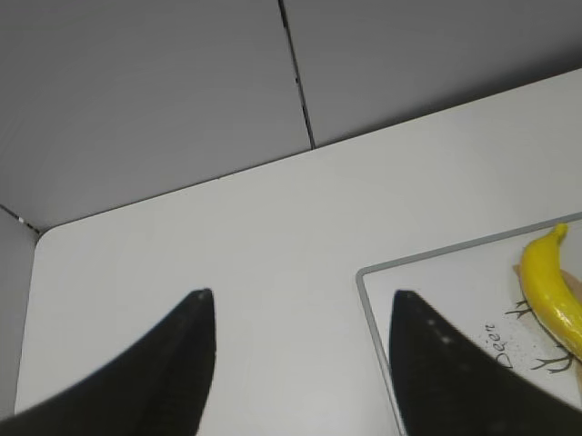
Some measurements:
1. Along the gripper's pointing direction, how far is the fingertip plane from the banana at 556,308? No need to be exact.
0.24 m
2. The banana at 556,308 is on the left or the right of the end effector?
Right
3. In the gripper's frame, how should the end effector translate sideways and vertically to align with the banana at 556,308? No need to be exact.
Right: 0.23 m; down: 0.15 m
